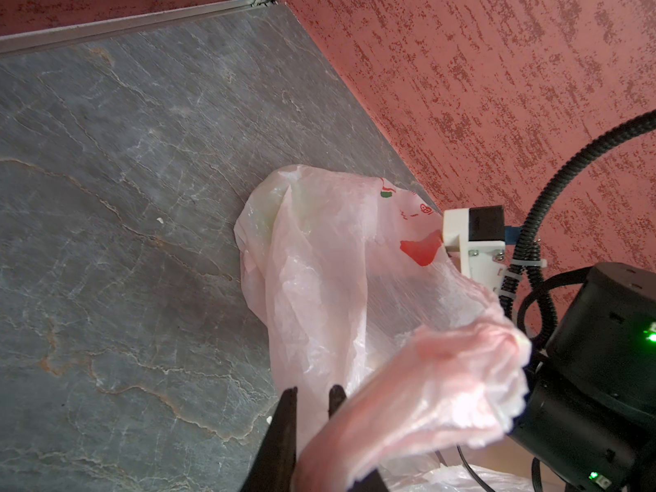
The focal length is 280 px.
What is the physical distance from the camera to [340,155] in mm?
468

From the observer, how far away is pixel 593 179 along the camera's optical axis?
0.561 meters

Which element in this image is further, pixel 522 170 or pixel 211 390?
pixel 522 170

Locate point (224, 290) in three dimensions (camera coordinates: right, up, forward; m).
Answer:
(-0.097, -0.038, 0.254)

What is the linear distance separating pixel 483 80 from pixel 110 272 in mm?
629

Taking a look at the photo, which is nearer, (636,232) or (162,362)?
(162,362)

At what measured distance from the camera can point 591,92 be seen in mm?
484

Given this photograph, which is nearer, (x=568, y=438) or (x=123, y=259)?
(x=568, y=438)

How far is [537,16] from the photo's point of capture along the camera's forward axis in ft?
1.477

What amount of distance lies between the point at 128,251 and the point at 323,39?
0.552 meters

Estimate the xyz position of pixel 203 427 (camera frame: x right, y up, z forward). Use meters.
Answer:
(-0.095, -0.129, 0.206)

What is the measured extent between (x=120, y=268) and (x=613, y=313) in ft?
1.010

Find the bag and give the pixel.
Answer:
[318,265]

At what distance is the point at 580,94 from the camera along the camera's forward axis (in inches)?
19.31

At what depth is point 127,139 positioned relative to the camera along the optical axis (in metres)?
0.241

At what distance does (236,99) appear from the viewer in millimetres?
351

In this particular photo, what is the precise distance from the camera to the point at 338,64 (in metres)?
0.581

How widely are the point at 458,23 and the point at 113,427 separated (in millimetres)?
669
